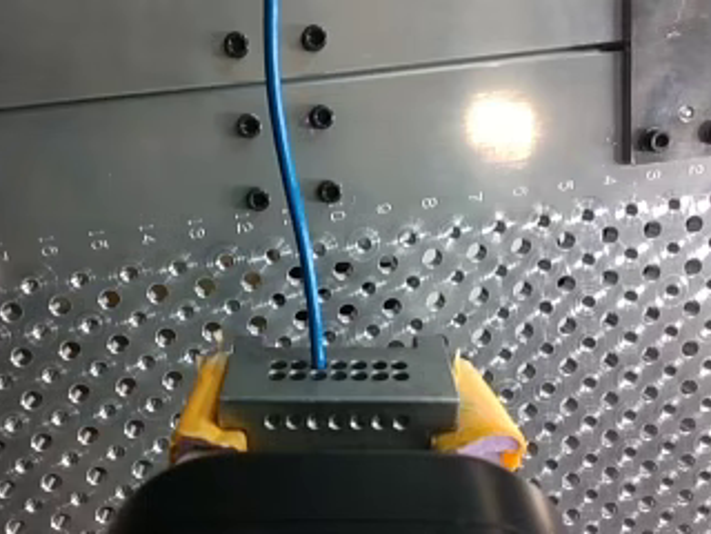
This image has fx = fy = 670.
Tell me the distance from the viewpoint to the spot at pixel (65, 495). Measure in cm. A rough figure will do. Depth: 29 cm.
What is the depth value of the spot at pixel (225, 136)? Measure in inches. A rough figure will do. Close to 11 in.
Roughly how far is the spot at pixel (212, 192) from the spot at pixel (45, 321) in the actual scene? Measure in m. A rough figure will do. 0.09 m or so.
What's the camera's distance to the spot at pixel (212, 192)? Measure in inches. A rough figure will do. The spot at pixel (212, 192) sits about 11 in away.
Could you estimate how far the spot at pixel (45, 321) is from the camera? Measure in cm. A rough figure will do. I'd estimate 28 cm.
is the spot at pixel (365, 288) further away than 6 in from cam Yes
